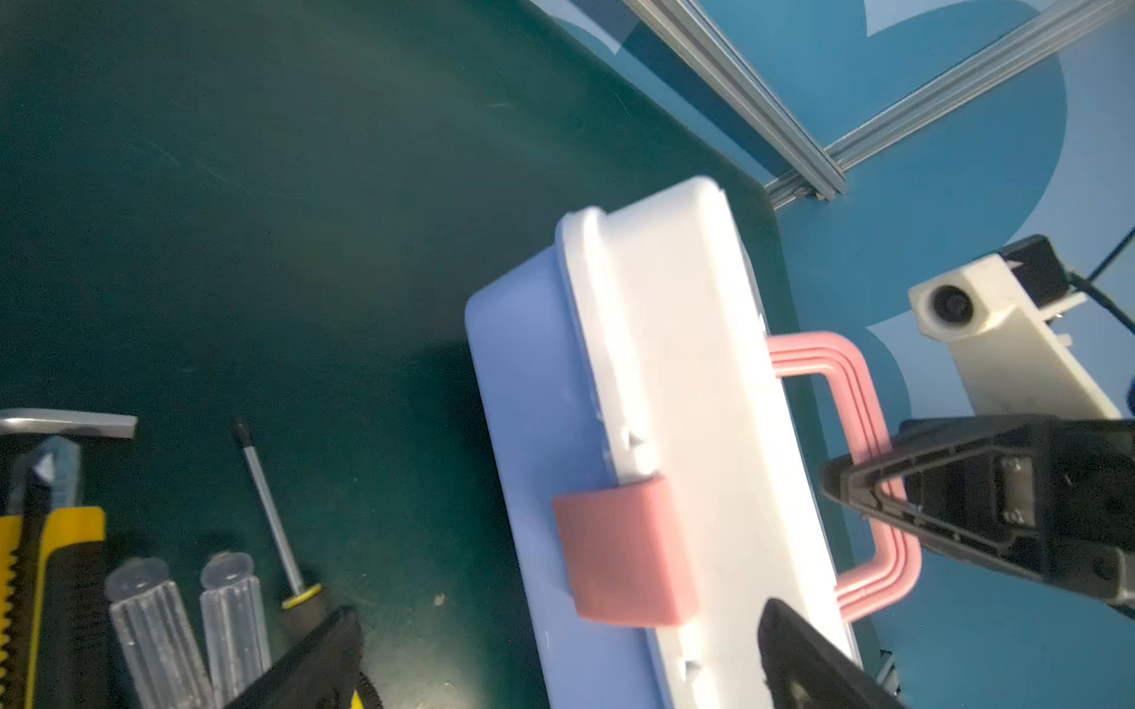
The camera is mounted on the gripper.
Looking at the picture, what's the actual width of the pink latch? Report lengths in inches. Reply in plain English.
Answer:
Best guess: 1.8 inches.
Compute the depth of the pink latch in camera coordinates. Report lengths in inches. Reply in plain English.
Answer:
It's about 5.6 inches away.
